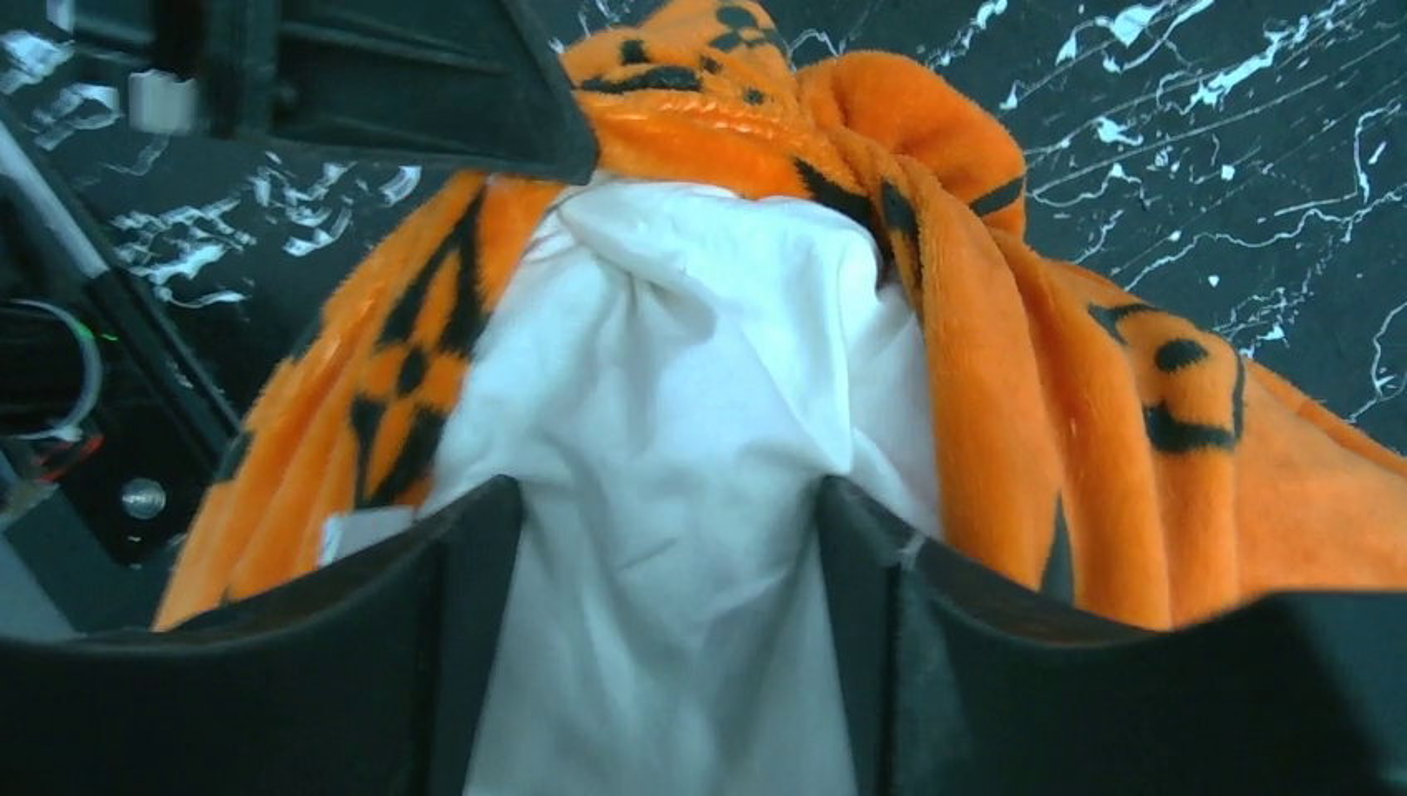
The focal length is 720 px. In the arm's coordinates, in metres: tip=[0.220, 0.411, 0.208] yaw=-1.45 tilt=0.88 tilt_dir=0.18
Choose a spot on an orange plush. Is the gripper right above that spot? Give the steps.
Orange plush: pixel (1135, 451)
Spot straight below the gripper: (666, 490)
Error right in the image ≈ 0.091 m
Error up in the image ≈ 0.008 m
Image right, in the arm's axes = (cos(yaw), sin(yaw)) = (cos(-1.45), sin(-1.45)) = (0.121, -0.993)
Image up, in the arm's axes = (-sin(yaw), cos(yaw)) = (0.993, 0.121)
Move = error right × image right + error up × image up = 0.091 × (0.121, -0.993) + 0.008 × (0.993, 0.121) = (0.019, -0.089) m
Target = tip + move = (0.220, 0.411) + (0.019, -0.089) = (0.239, 0.322) m
Distance to move = √(0.019² + (-0.089)²) = 0.091 m
Lined up (within 0.02 m)? 0.091 ≥ 0.02, so no
